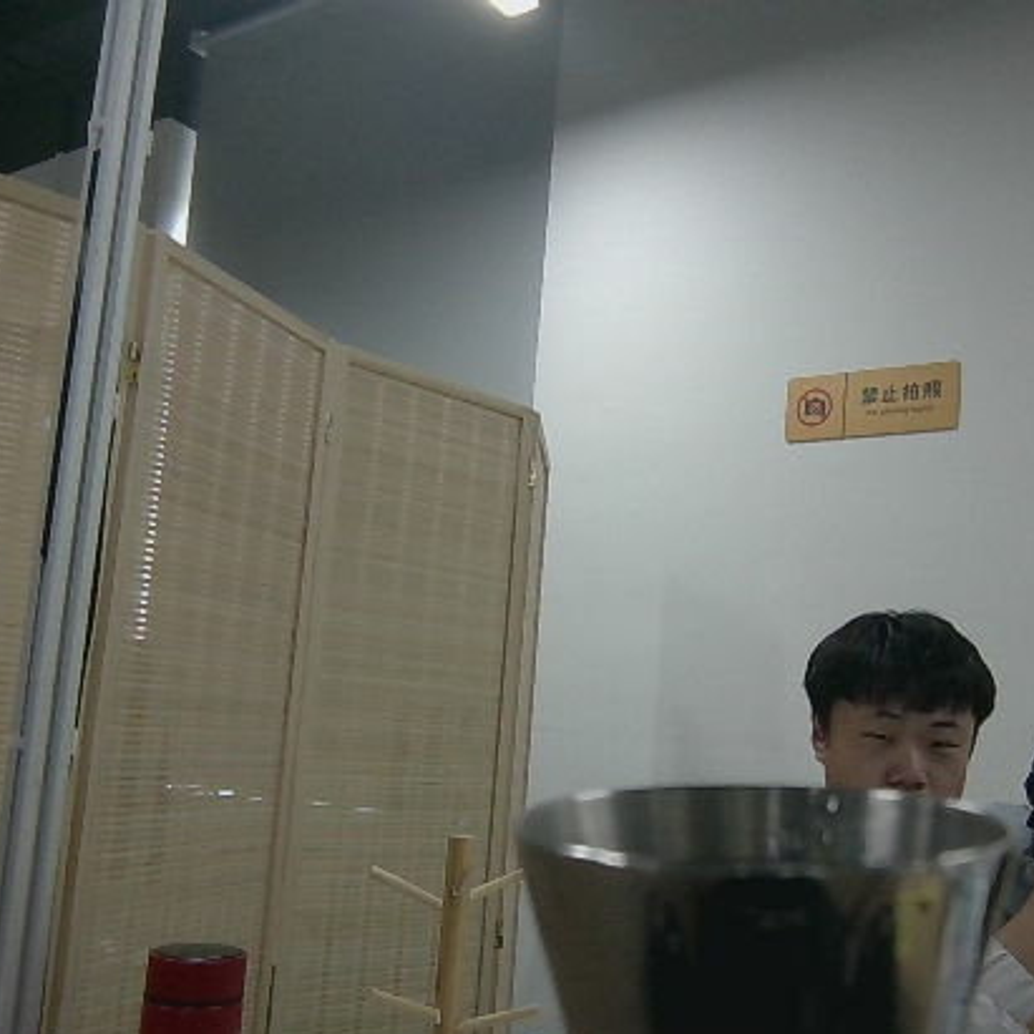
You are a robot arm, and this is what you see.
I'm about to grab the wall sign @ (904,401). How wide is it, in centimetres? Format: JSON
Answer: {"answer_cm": 14.2}
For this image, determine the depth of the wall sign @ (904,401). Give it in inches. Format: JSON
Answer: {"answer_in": 99.2}
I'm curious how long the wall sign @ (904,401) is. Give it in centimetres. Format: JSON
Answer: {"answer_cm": 38.1}
